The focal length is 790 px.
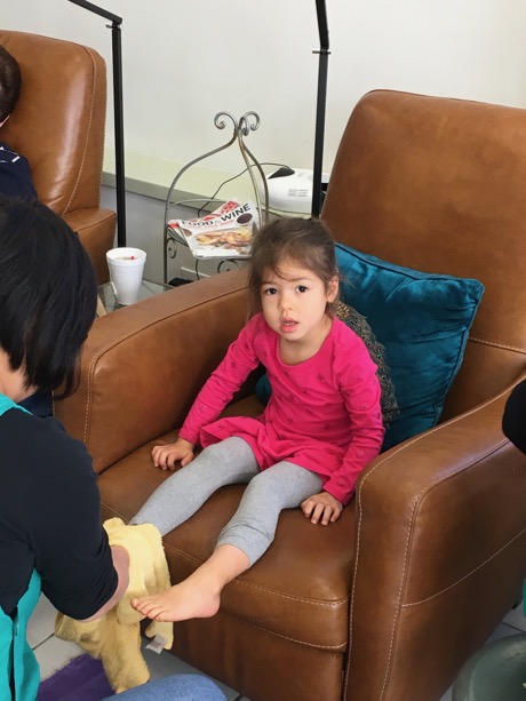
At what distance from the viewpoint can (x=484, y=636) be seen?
1.52m

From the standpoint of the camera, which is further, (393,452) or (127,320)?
(127,320)

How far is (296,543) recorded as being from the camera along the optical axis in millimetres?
1324

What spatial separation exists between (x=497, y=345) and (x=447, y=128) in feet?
1.54

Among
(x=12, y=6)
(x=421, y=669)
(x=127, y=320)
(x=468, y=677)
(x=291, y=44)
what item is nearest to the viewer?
(x=468, y=677)

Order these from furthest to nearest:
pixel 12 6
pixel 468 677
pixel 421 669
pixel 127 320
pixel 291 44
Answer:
pixel 12 6, pixel 291 44, pixel 127 320, pixel 421 669, pixel 468 677

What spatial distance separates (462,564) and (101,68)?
1.74 meters

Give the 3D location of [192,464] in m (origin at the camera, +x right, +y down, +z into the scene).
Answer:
(-0.13, 0.21, 1.47)

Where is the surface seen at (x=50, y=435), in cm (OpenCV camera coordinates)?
(-20, 8, 75)

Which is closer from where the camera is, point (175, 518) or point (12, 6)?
point (175, 518)

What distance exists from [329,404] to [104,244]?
3.51 feet

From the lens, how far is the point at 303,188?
7.23 feet

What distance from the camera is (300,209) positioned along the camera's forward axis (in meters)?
2.23

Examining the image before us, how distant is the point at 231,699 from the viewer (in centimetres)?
153

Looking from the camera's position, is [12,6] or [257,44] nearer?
[257,44]

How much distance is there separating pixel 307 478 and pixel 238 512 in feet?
0.56

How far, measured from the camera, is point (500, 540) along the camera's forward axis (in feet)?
4.56

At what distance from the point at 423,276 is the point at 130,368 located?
0.61 metres

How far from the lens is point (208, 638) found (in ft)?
4.67

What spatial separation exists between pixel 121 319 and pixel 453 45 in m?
1.23

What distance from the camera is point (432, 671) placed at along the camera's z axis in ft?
4.49

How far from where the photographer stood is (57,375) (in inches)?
32.2

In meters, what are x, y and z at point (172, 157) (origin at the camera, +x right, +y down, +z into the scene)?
(-0.33, -0.70, 2.84)
